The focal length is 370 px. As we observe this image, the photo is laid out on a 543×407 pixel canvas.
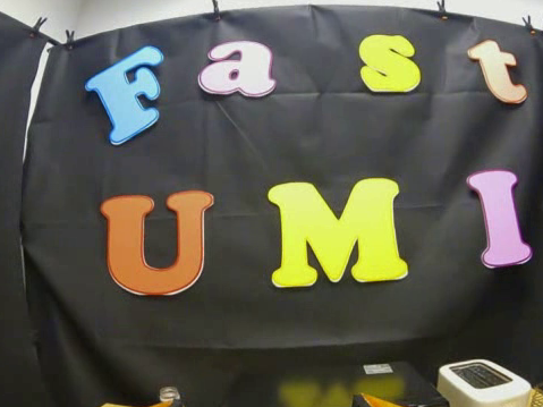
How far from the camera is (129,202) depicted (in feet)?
3.058

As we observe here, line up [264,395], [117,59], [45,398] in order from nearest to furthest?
[264,395] → [45,398] → [117,59]

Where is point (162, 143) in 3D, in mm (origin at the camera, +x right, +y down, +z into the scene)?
(-300, -195, 967)

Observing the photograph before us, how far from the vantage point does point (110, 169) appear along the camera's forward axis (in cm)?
95.5

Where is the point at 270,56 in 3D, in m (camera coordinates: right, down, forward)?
(-0.003, -0.512, 1.024)

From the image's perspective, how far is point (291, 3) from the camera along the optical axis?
110.1 cm

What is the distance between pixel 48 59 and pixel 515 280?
1701mm

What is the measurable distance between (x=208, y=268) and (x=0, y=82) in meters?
0.914

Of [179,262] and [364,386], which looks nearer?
[364,386]

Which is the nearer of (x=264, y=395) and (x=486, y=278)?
(x=264, y=395)

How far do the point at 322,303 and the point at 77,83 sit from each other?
3.535ft

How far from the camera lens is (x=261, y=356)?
32.40 inches

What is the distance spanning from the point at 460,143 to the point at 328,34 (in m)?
0.552

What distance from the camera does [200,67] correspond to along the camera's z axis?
101.9cm

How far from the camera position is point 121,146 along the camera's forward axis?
3.177ft

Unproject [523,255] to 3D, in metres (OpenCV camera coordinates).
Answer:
(0.682, 0.137, 0.802)

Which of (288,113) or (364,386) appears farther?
(288,113)

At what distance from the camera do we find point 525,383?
0.414 meters

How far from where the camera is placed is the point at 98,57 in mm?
1044

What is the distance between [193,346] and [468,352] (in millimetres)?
724

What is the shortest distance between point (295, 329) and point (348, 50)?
92.6 centimetres

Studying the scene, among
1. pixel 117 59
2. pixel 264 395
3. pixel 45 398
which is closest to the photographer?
pixel 264 395

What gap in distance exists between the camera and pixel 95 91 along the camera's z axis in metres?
1.011
